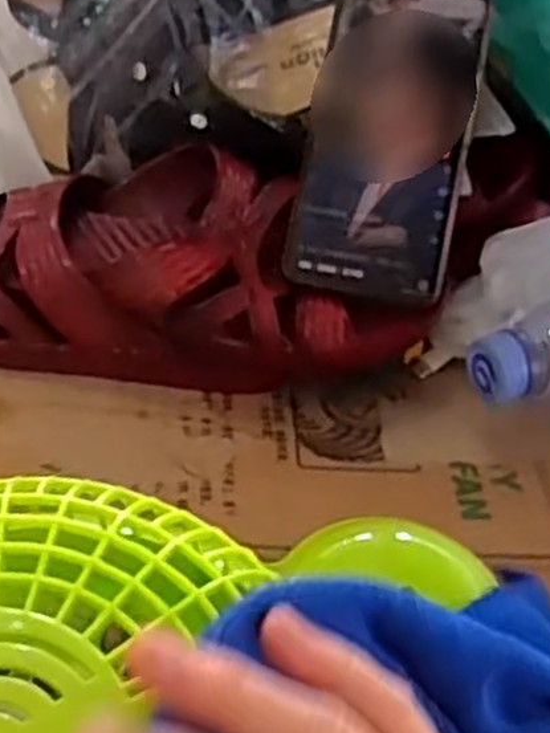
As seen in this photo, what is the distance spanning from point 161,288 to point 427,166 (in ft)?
0.465

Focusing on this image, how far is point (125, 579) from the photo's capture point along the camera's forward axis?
0.259 m

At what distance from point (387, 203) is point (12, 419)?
206 millimetres

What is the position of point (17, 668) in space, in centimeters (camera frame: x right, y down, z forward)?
(-6.3, 7.4, 23.9)

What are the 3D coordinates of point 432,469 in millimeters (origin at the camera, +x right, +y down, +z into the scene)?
(73, 49, 475)

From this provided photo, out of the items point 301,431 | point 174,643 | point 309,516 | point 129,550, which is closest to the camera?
point 174,643

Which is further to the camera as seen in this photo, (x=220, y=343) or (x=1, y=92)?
(x=1, y=92)

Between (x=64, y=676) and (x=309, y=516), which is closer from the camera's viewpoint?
(x=64, y=676)

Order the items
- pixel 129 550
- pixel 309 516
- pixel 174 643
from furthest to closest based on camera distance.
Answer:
pixel 309 516 → pixel 129 550 → pixel 174 643

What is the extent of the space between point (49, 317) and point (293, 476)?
139 mm

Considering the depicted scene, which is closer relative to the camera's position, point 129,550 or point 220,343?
point 129,550

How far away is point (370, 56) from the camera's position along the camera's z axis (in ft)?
1.653

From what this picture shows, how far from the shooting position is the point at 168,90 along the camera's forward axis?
1.624 feet

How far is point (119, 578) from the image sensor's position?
259 mm

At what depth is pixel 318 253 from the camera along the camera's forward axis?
491mm

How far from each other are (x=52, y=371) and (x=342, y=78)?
202 mm

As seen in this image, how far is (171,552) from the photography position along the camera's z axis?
270 mm

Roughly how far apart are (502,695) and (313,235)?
25.6 cm

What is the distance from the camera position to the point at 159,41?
491 millimetres

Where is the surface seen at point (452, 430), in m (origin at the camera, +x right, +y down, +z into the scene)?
(0.085, 0.031, 0.496)

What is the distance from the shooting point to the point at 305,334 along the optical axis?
470mm

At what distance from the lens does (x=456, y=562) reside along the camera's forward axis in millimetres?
363

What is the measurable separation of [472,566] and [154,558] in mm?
143
